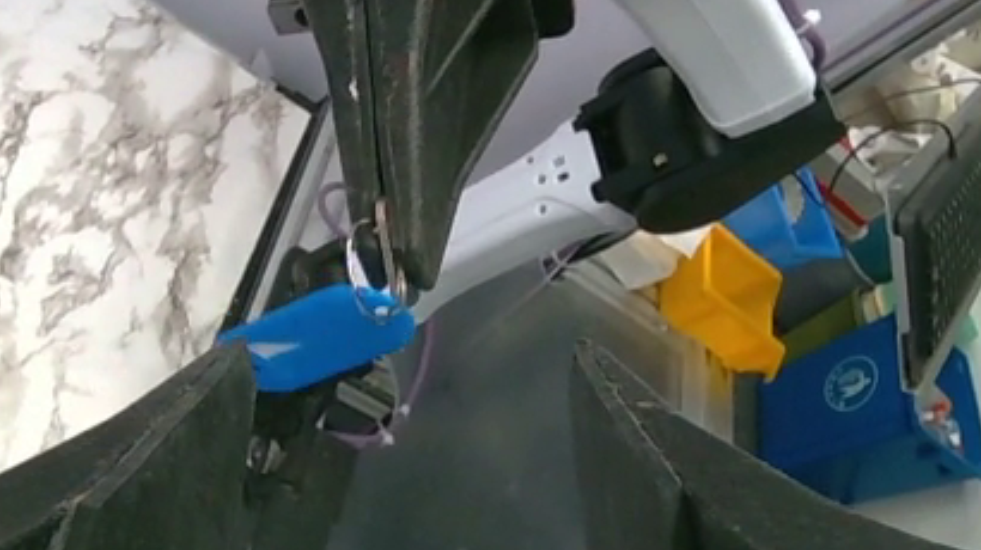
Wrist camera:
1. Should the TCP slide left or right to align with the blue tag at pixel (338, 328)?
left
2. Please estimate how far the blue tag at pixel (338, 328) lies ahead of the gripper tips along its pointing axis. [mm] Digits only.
23
